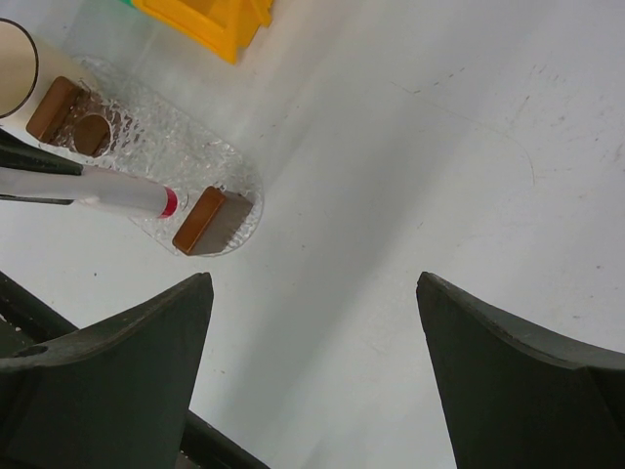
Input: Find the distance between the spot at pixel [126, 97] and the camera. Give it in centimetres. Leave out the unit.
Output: 40.9
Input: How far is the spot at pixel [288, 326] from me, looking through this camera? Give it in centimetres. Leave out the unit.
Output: 38.6
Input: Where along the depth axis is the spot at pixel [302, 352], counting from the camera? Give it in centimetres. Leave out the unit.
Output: 38.3
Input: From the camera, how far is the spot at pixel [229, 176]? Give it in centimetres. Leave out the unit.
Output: 39.2
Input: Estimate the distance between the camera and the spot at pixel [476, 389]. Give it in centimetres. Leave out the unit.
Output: 9.6
